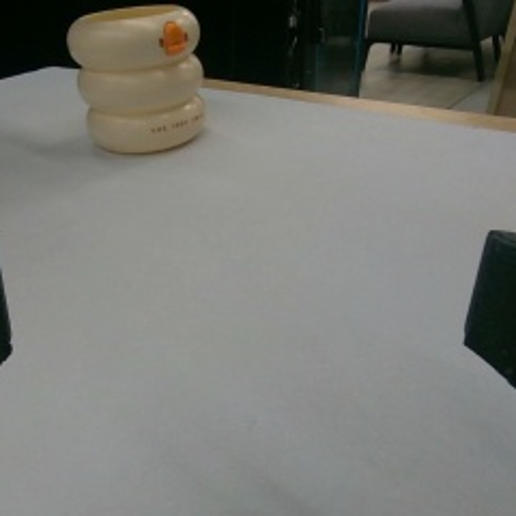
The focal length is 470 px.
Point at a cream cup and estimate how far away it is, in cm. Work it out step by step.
Location: (132, 37)
Edge pixels: (67, 44), (198, 32)
Size in the image = √((198 − 67)² + (44 − 32)²) = 132 px
Real size ≈ 9.8 cm
Distance = focal length × real size ÷ size in the image = 470 × 9.8 ÷ 132 = 34.9 cm
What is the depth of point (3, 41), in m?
0.82
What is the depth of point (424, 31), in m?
2.94
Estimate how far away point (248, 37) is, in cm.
147.6
